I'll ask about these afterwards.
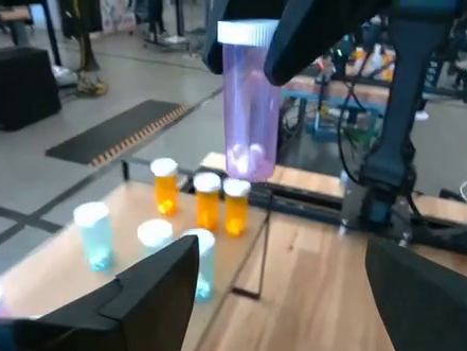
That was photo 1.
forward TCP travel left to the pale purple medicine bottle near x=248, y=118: 1.5 in
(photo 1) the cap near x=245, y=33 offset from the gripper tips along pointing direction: 1.2 in
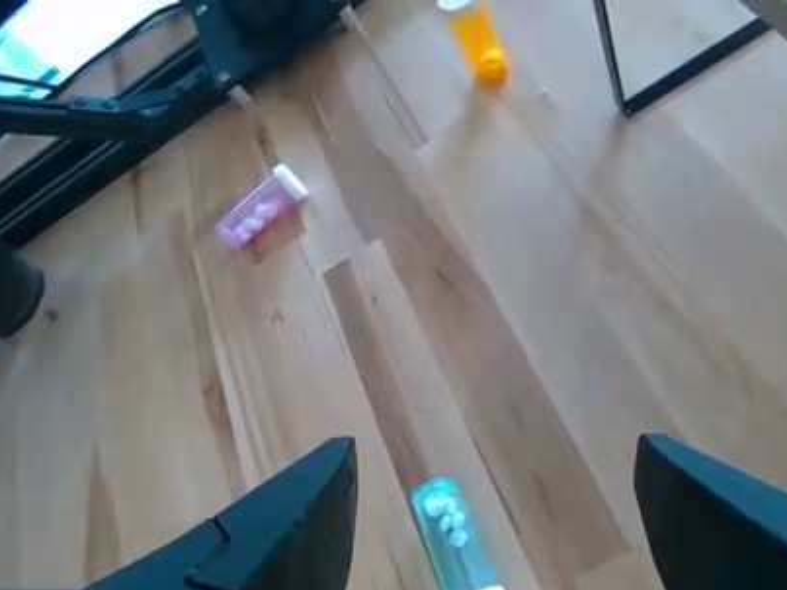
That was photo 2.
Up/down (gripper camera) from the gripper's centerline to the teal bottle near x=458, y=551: down
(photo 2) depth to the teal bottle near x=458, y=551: 11.3 in
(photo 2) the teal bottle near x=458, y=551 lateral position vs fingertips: left by 0.2 in
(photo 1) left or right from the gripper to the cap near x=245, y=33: left
